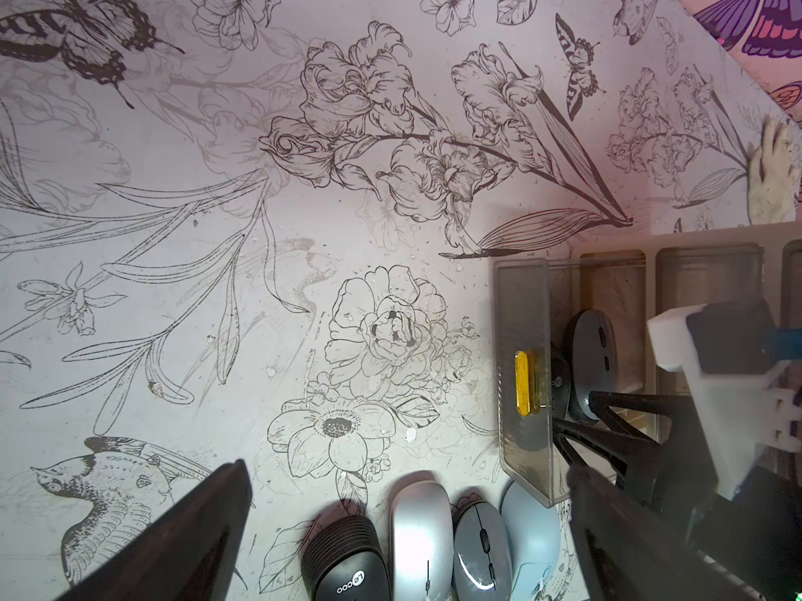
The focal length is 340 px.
lateral offset of the glossy dark grey oval mouse near (483, 556) from the gripper fingers in cm? -> right 6.5
From the tips of the fingers, how far forward along the approach axis is the glossy dark grey oval mouse near (483, 556) in cm? -> 10.6
How far should the fingers shift up or down, in the wrist frame, to be in line with the glossy dark grey oval mouse near (483, 556) in cm? -> down 24.0
